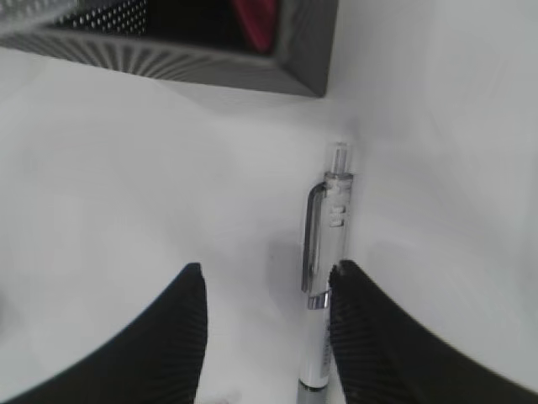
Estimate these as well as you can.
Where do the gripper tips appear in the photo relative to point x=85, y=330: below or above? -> above
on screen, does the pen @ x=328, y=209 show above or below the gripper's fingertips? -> above
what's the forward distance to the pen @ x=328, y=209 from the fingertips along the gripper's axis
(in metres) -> 0.036 m
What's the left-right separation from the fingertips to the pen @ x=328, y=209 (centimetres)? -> right 2.4 cm
